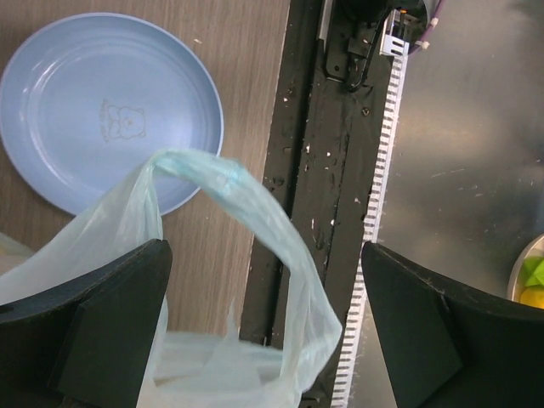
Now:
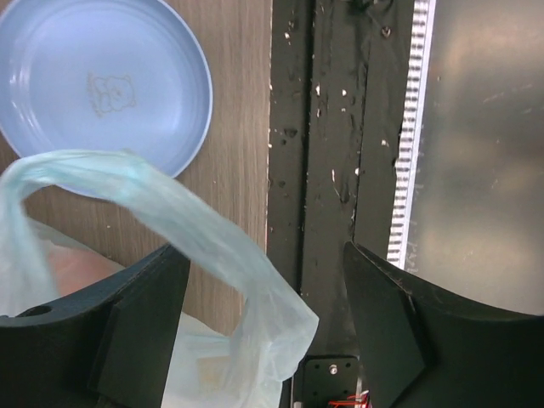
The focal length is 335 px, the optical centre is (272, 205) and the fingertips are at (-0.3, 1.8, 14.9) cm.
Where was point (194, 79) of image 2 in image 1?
[205, 122]
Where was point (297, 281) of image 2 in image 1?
[269, 321]
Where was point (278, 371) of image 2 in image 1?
[300, 381]
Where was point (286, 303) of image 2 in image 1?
[320, 310]
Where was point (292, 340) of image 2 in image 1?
[317, 350]
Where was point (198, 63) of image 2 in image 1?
[211, 109]
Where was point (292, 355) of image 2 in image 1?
[314, 367]
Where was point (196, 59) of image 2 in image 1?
[210, 105]
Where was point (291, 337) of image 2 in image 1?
[316, 346]
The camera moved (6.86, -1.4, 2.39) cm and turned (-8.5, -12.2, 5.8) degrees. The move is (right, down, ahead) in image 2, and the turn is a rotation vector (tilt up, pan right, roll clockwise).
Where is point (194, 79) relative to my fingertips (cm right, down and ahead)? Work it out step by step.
In image 1: (205, 122)
Lens distortion: small
With the camera's turn undone = (205, 122) rotated by (8.5, 12.2, -5.8) degrees = (265, 73)
Shift in x = 265 - 194 = 71 px
Pixels from centre = 265 - 272 = -7 px
Depth = (focal length · move right - pixels from centre · move ahead) / shift = (335 · 6.86 - (-7) · 2.39) / 71 = (2298.1 - (-16.73)) / 71 = 2314.83 / 71 = 32.6 cm
Right of the camera = (x - centre x) · depth / focal length = (194 - 272) · 32.6 / 335 = -7.6 cm
Down from the camera = (y - centre y) · depth / focal length = (79 - 205) · 32.6 / 335 = -12.3 cm
Offset = (right, down, depth) - fingertips = (-7.6, -12.3, 32.6) - (-0.3, 1.8, 14.9) = (-7.3, -14.1, 17.7) cm
Is that point where the fingertips would close? no
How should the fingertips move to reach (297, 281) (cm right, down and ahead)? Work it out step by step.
In image 1: (269, 321)
Lens distortion: small
With the camera's turn undone = (269, 321) rotated by (8.5, 12.2, -5.8) degrees = (349, 266)
Shift in x = 349 - 297 = 52 px
Pixels from centre = 349 - 272 = 77 px
Depth = (focal length · move right - pixels from centre · move ahead) / shift = (335 · 6.86 - 77 · 2.39) / 52 = (2298.1 - 184.03) / 52 = 2114.07 / 52 = 40.7 cm
Right of the camera = (x - centre x) · depth / focal length = (297 - 272) · 40.7 / 335 = 3.0 cm
Down from the camera = (y - centre y) · depth / focal length = (281 - 205) · 40.7 / 335 = 9.2 cm
Offset = (right, down, depth) - fingertips = (3.0, 9.2, 40.7) - (-0.3, 1.8, 14.9) = (3.3, 7.4, 25.8) cm
Is that point where the fingertips would close? no
